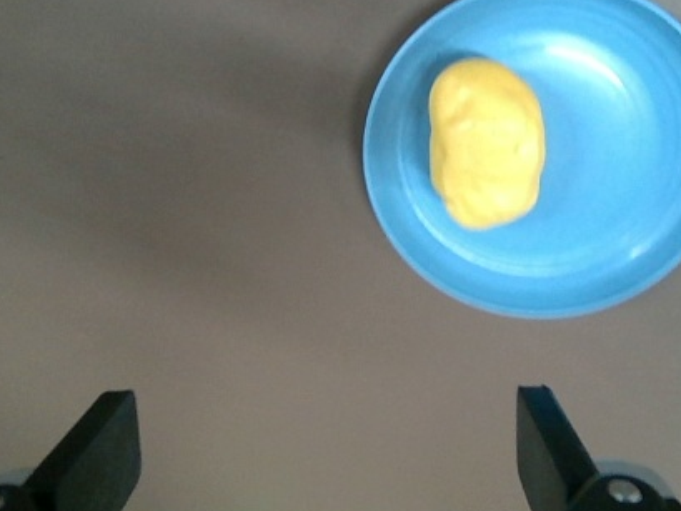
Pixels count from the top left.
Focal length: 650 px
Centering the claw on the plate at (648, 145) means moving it 6.6 inches right and 1.9 inches up.
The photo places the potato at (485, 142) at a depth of 12.7 inches.
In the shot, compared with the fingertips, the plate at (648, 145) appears higher.
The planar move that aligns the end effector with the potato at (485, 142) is 2.7 inches right and 2.1 inches up.
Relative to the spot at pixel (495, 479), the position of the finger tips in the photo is higher.
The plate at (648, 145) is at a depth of 14.0 inches.
